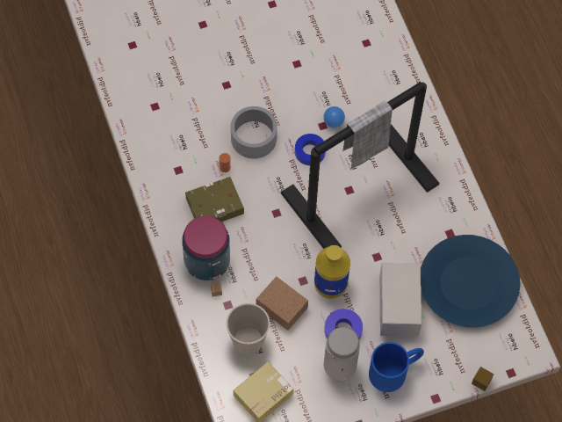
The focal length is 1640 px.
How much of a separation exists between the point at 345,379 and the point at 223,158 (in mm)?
495

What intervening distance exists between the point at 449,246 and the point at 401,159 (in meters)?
0.21

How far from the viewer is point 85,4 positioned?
11.030 feet

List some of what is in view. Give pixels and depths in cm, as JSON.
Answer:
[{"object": "cup", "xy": [248, 327], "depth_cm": 305.8}, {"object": "bottle", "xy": [332, 272], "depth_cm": 299.5}]

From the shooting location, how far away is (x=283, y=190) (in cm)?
317.5

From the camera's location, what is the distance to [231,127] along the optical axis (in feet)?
10.46

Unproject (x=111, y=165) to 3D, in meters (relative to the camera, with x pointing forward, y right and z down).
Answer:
(4.171, -0.433, -0.115)

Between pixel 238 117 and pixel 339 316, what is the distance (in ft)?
1.48

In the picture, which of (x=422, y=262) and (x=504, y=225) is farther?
(x=504, y=225)

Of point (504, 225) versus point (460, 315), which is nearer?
point (460, 315)

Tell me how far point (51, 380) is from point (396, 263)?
1.20 metres

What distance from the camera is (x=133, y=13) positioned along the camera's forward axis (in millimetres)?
3355

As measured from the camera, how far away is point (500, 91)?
4282mm

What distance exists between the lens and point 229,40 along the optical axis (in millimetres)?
3331

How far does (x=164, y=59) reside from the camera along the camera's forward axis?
3309mm

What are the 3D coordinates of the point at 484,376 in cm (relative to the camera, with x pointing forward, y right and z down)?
(299.8, 37.2, 30.3)

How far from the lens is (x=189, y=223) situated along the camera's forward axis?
119.15 inches

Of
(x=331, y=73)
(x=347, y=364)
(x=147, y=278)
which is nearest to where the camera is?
(x=347, y=364)
